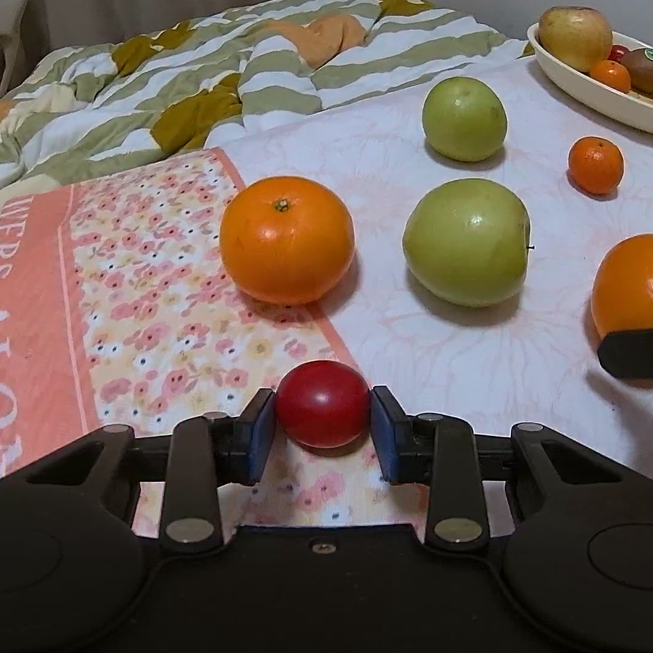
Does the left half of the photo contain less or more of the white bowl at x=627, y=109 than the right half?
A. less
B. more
A
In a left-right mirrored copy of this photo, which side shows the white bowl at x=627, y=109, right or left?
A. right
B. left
B
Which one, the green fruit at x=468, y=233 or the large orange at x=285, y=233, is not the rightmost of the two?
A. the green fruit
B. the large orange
B
